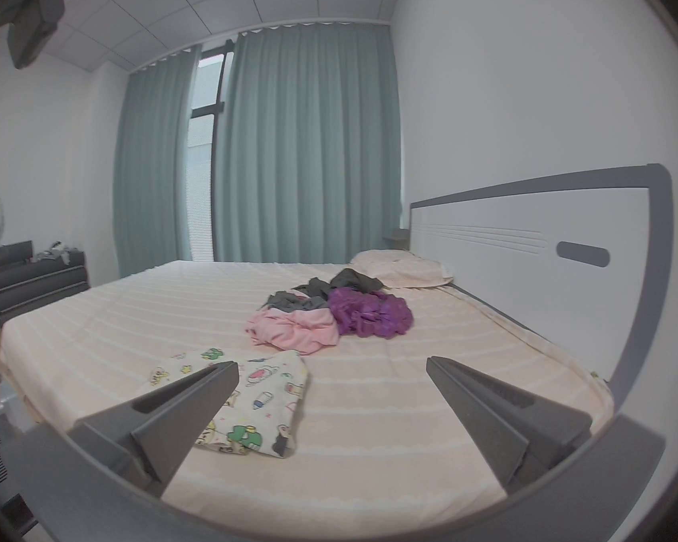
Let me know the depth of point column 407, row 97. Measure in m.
approx. 1.350 metres
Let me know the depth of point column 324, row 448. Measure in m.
approx. 0.246 metres
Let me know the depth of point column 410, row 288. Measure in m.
approx. 0.952 metres
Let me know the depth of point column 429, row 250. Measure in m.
approx. 1.198 metres
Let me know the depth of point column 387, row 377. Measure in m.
approx. 0.402 metres
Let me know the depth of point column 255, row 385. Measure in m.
approx. 0.318 metres
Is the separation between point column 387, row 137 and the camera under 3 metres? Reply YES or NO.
YES
